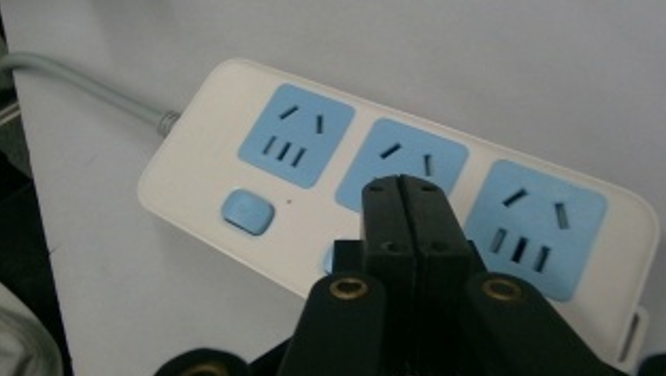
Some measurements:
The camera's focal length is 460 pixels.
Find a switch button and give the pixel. x=247, y=211
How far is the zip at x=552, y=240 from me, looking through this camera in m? This image doesn't seem to have a zip in it.
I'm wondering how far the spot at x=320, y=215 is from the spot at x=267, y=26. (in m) 0.123 m
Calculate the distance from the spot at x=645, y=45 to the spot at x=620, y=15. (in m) 0.017 m
